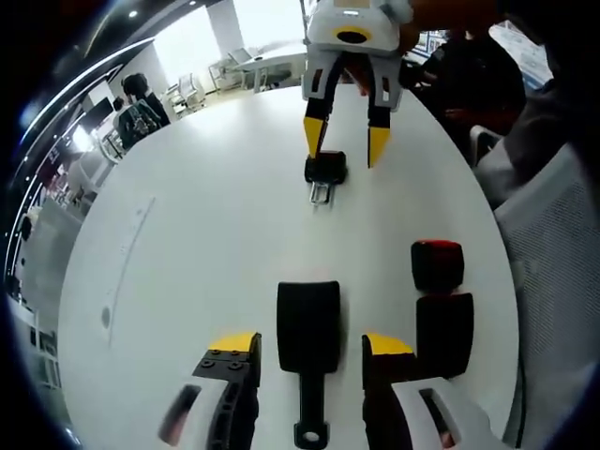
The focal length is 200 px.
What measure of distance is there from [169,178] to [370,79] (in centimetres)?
37.0

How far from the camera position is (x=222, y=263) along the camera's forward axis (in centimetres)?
20.4

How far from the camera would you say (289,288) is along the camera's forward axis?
0.155m

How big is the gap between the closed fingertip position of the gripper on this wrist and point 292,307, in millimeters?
36

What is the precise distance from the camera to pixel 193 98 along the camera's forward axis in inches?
99.63

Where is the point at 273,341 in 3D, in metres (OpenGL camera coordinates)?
(-0.033, -0.093, -0.162)

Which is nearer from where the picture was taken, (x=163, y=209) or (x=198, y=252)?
(x=198, y=252)

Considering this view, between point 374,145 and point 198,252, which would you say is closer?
point 374,145

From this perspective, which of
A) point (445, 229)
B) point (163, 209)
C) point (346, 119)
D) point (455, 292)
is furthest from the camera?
point (346, 119)

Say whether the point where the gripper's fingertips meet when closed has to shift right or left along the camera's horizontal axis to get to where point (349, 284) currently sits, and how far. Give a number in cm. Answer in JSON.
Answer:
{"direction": "right", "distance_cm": 3.4}

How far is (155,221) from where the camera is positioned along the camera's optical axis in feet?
0.823

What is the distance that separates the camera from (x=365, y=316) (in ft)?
0.543

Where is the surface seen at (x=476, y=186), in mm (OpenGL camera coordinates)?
(268, 86, -226)

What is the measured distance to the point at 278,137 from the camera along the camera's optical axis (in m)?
0.309

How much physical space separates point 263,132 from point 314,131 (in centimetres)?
18.8

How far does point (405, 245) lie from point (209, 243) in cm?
22.5

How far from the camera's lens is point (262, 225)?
0.222m

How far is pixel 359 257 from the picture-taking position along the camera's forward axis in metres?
0.194

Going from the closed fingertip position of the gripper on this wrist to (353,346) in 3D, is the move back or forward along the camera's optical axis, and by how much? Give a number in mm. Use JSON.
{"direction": "forward", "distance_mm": 38}

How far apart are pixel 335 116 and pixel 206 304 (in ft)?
1.237

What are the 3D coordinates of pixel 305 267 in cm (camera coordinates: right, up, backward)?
(-0.4, -2.8, -19.4)

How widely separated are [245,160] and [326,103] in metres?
0.170

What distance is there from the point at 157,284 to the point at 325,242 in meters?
0.224

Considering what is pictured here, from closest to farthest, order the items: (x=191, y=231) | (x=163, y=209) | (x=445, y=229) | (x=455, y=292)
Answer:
1. (x=455, y=292)
2. (x=445, y=229)
3. (x=191, y=231)
4. (x=163, y=209)

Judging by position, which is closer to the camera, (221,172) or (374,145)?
(374,145)

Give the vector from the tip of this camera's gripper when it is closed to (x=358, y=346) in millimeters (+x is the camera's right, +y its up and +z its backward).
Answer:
(40, -36, -38)

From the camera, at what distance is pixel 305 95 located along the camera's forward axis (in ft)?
0.539
